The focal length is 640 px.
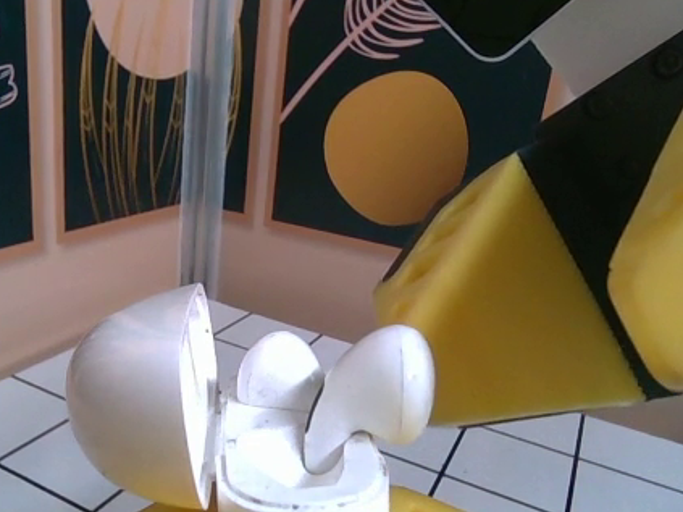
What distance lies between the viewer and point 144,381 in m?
0.069

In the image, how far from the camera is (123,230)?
76.3 centimetres

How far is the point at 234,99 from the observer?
0.836 metres

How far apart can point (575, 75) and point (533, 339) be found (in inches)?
3.22

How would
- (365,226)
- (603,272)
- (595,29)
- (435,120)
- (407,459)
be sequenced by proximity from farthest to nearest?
(365,226), (435,120), (407,459), (595,29), (603,272)

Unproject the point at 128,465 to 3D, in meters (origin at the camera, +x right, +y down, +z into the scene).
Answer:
(-0.025, 0.024, 0.071)

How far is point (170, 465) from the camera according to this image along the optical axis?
0.071m

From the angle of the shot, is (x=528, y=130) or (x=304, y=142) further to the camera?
(x=304, y=142)

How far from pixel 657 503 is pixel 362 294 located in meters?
0.399

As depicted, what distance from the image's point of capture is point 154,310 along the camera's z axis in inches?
3.18

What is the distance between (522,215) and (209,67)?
2.484 ft

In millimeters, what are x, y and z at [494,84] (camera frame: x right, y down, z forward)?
(164, -184, 717)

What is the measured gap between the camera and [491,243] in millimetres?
122

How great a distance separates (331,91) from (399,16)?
11.3 centimetres

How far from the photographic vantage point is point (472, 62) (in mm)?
721

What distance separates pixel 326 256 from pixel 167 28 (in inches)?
13.36

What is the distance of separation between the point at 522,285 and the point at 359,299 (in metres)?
0.706

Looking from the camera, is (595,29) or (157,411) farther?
(595,29)

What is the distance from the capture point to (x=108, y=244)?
2.439 ft

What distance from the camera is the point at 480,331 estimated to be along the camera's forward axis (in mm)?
112

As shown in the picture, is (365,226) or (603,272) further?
(365,226)

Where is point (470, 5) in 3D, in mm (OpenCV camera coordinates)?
(29, -56, 150)

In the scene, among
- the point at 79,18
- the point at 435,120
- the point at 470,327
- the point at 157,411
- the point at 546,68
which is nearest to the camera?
the point at 157,411
